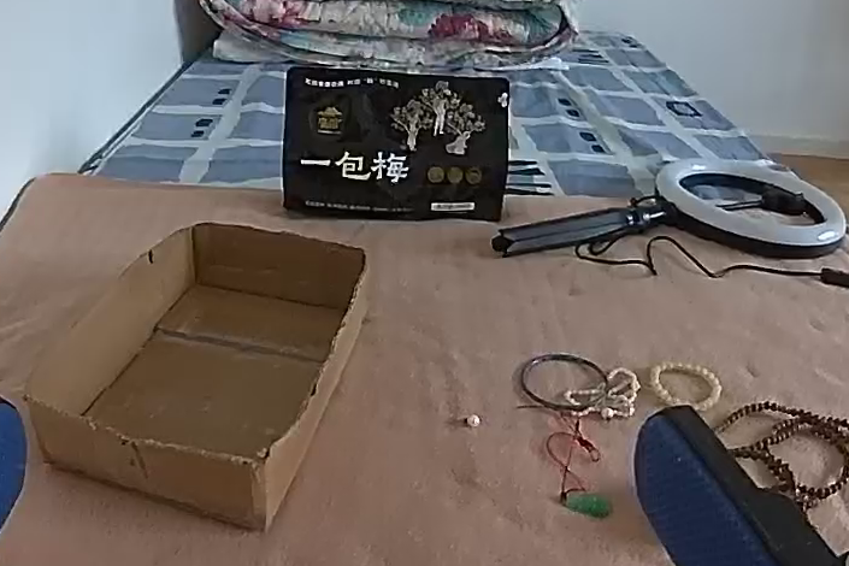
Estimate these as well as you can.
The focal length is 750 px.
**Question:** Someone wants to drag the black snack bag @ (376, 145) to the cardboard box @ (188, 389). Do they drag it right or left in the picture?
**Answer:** Left.

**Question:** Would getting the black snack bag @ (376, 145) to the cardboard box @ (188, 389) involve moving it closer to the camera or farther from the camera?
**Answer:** Closer.

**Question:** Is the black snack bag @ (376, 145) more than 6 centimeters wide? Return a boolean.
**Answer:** True

